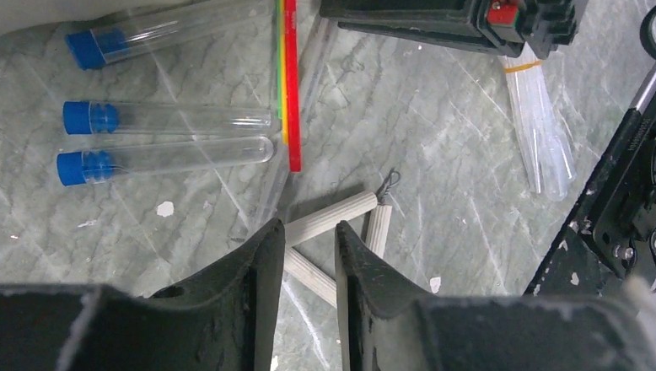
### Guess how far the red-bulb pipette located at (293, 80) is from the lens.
17.1 cm.

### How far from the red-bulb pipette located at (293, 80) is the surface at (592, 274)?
28.0 cm.

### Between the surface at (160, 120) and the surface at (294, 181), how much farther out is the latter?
2.7 cm.

